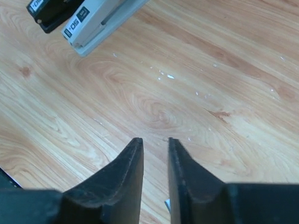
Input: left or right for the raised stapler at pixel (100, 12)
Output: left
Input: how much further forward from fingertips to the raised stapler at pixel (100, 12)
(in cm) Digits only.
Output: 20.9
